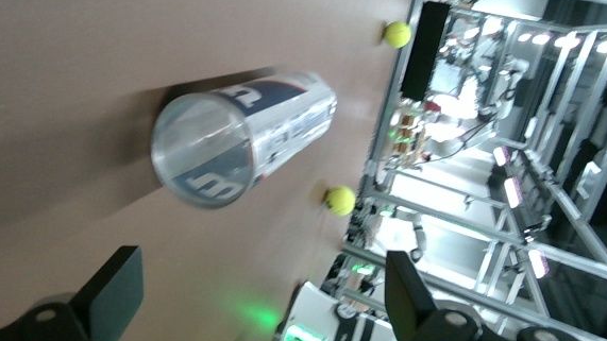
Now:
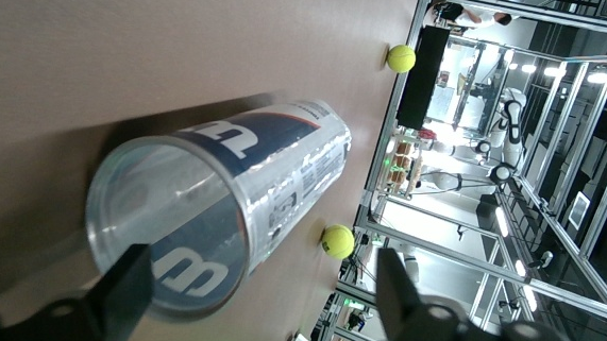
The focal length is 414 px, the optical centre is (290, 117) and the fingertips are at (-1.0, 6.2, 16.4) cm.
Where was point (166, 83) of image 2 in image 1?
[198, 59]
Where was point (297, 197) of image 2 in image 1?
[288, 135]
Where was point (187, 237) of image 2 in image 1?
[214, 164]
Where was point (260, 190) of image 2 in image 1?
[261, 127]
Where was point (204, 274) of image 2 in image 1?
[227, 188]
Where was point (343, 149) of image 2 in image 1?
[327, 108]
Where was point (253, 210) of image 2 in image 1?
[256, 138]
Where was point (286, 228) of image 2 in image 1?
[280, 157]
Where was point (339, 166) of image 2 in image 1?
[324, 120]
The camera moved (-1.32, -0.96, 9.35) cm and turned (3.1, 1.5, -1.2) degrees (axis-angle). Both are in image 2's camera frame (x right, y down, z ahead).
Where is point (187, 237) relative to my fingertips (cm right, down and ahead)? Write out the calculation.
Same point in image 1: (214, 164)
Lens distortion: small
With the camera's turn undone = (214, 164) rotated by (-3.1, -1.5, 1.2) degrees = (201, 185)
Parallax in y = 185 - 237 = -52 px
Pixels from centre = 185 - 117 = 68 px
Depth = (focal length * move down - pixels from centre * move ahead) / parallax = (414 * (-0.96) - 68 * 9.35) / (-52) = (-397.44 - 635.8) / (-52) = -1033.24 / (-52) = 19.9 cm
Right of the camera = (x - centre x) * depth / focal length = (187 - 290) * 19.9 / 414 = -5.0 cm
Down from the camera = (y - centre y) * depth / focal length = (237 - 117) * 19.9 / 414 = 5.8 cm
From the fingertips = (right, down, depth) - fingertips = (-5.0, 5.8, 19.9) - (-1.0, 6.2, 16.4) = (-4.0, -0.4, 3.5) cm
Between the fingers? no
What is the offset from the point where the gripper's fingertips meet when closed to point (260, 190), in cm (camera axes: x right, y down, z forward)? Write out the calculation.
Same point in image 1: (261, 127)
Lens distortion: small
With the camera's turn undone = (261, 127) rotated by (-3.1, -1.5, 1.2) degrees = (250, 149)
Parallax in y = 149 - 190 = -41 px
Pixels from centre = 149 - 117 = 32 px
Depth = (focal length * move down - pixels from centre * move ahead) / parallax = (414 * (-0.96) - 32 * 9.35) / (-41) = (-397.44 - 299.2) / (-41) = -696.64 / (-41) = 17.0 cm
Right of the camera = (x - centre x) * depth / focal length = (260 - 290) * 17.0 / 414 = -1.2 cm
Down from the camera = (y - centre y) * depth / focal length = (190 - 117) * 17.0 / 414 = 3.0 cm
From the fingertips = (right, down, depth) - fingertips = (-1.2, 3.0, 17.0) - (-1.0, 6.2, 16.4) = (-0.2, -3.2, 0.6) cm
Between the fingers? no
